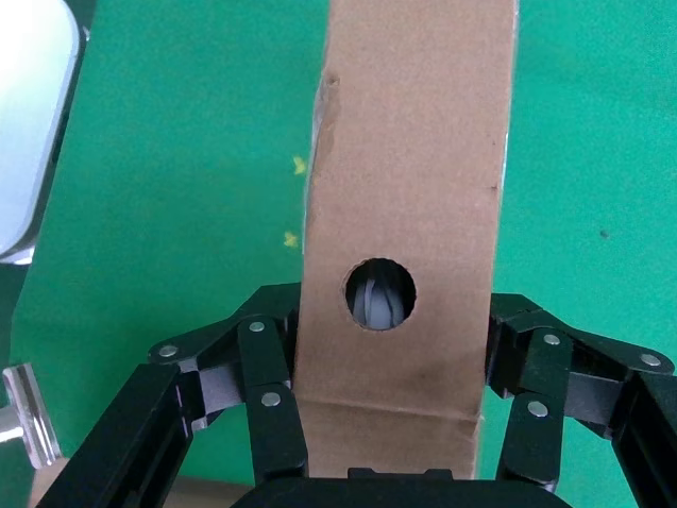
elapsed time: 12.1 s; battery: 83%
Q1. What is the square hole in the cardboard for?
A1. The hole in the cardboard is round, not square, and its purpose isn't clear from the photo.

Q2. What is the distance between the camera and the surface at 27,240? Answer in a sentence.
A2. The depth of the surface at 27,240 is 38.2 centimeters.

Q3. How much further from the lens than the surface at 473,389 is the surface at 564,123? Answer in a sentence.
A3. The offset in depth of the surface at 564,123 relative to the surface at 473,389 is 26.0 centimeters.

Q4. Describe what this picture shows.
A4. A black two-fingered gripper is positioned around a long piece of brown cardboard on a green surface, with shiny metallic-looking objects at the left edge.

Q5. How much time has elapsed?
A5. 12.1 s

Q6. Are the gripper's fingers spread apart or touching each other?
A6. They are spread apart, one on either side of the cardboard.

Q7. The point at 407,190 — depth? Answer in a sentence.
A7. The range from the camera to the point at 407,190 is 12.1 centimeters.

